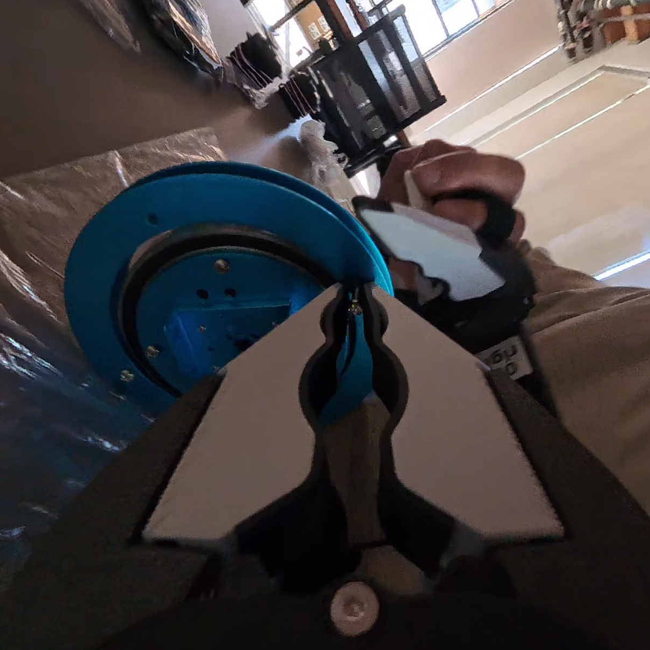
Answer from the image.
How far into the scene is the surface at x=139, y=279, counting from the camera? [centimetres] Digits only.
14.9
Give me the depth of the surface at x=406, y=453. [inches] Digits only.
3.0
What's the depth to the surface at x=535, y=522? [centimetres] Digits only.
6.2
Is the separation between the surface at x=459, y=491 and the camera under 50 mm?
no
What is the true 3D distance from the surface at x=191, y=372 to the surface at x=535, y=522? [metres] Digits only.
0.138
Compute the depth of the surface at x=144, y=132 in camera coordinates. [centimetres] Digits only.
28.4
